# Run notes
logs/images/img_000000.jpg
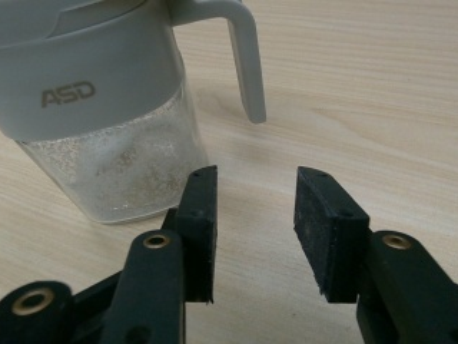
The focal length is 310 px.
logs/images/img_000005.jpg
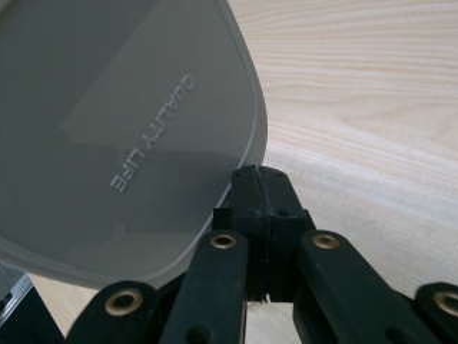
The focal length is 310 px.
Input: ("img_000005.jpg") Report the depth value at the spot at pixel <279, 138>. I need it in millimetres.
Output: 241
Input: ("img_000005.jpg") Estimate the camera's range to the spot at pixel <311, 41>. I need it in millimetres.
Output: 284
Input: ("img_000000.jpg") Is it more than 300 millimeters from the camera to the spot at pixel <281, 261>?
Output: no
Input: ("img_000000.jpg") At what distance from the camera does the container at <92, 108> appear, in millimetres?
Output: 109
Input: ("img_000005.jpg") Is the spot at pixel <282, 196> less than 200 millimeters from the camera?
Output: yes
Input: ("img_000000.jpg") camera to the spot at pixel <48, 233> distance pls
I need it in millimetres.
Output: 168
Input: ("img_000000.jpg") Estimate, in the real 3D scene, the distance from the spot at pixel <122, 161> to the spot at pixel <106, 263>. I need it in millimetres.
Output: 57
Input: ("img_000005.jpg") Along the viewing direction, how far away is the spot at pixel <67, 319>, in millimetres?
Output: 242
